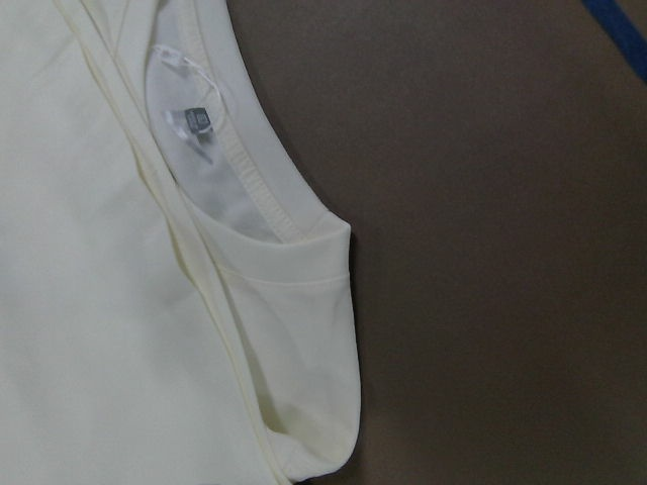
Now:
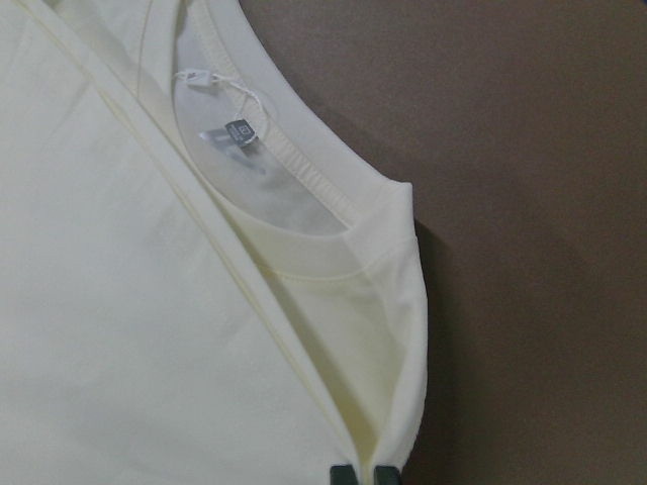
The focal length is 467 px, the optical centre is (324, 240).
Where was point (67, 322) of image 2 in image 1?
[41, 270]
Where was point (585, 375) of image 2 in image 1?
[486, 442]
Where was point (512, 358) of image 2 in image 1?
[425, 409]
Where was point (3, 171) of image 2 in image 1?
[4, 111]
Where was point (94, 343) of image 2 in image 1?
[62, 295]
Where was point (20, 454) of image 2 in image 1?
out of view
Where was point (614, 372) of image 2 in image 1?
[512, 446]
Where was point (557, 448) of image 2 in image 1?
out of view
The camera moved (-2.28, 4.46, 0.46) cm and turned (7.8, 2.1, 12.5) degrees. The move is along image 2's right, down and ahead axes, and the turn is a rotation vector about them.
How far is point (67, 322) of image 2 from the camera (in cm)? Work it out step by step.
Same point in image 1: (41, 270)
Lens distortion: small
Corrected for the turn = (41, 270) rotated by (-7.8, -2.1, -12.5) degrees = (30, 402)
Disparity in y = 402 - 322 = 80 px
Pixels from centre = 402 - 240 = 162 px
Depth = (focal length · move down - pixels from centre · move ahead) / disparity = (467 · 4.46 - 162 · 0.46) / 80 = (2082.82 - 74.52) / 80 = 2008.3 / 80 = 25.1 cm
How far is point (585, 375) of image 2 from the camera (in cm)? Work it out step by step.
Same point in image 1: (486, 442)
Lens distortion: small
Corrected for the turn = (486, 442) rotated by (-7.8, -2.1, -12.5) degrees = (526, 477)
Disparity in y = 477 - 375 = 102 px
Pixels from centre = 477 - 240 = 237 px
Depth = (focal length · move down - pixels from centre · move ahead) / disparity = (467 · 4.46 - 237 · 0.46) / 102 = (2082.82 - 109.02) / 102 = 1973.8 / 102 = 19.4 cm
